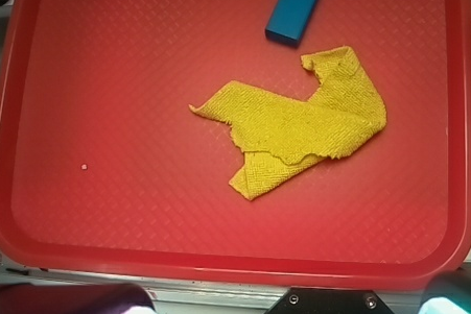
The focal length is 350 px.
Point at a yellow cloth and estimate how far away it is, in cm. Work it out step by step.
Position in the image: (300, 125)
Opposite edges: (235, 143), (371, 81)
Size in the image = √((371 − 235)² + (143 − 81)²) = 149 px
Physical size ≈ 12.7 cm
Depth = focal length × physical size ÷ size in the image = 350 × 12.7 ÷ 149 = 29.8 cm
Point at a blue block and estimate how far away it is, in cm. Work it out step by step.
Position in the image: (295, 8)
Opposite edges: (278, 1), (310, 15)
Size in the image = √((310 − 278)² + (15 − 1)²) = 35 px
Physical size ≈ 3.1 cm
Depth = focal length × physical size ÷ size in the image = 350 × 3.1 ÷ 35 = 31.0 cm
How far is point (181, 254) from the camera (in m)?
0.288
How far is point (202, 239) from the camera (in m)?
0.289
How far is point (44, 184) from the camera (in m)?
0.295
